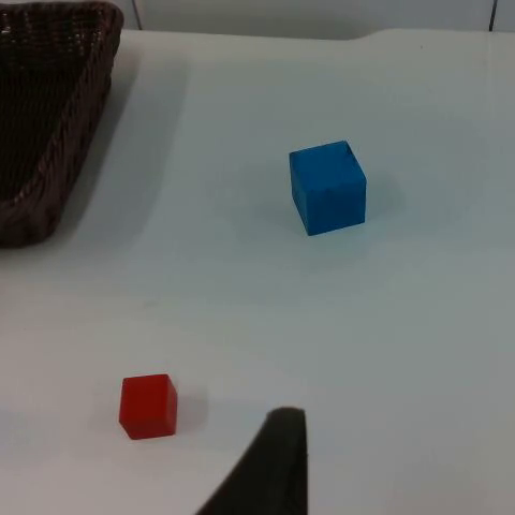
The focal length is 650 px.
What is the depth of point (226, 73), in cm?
68.3
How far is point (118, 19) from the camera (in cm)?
62.6
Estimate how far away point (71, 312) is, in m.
0.486
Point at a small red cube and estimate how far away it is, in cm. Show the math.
Position in the image: (148, 406)
Edges: (148, 374), (148, 438)
Apparent size = 438 − 374 = 64 px
Actual size ≈ 4.0 cm
Depth = focal length × actual size / apparent size = 650 × 4.0 / 64 = 40.6 cm
